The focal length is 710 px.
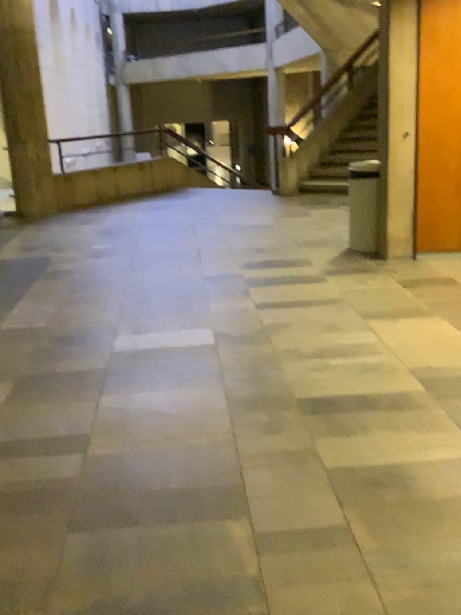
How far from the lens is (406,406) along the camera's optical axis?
312 centimetres

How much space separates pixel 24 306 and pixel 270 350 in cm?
200

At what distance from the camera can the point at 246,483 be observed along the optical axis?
101 inches

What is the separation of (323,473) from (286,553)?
1.61 feet

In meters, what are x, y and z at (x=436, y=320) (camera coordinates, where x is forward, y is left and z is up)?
(4.28, -1.23, -0.07)

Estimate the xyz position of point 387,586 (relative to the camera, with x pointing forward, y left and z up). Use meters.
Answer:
(2.00, -0.43, -0.77)

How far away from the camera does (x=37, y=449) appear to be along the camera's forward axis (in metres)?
2.87

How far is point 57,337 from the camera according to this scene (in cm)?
428

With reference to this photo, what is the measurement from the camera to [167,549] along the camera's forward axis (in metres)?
2.21

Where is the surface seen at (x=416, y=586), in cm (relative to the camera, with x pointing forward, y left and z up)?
(200, -51, -77)

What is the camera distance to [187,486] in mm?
2552

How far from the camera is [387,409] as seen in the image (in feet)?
10.2

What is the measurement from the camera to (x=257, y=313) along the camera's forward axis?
4503 mm

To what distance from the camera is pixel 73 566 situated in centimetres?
213
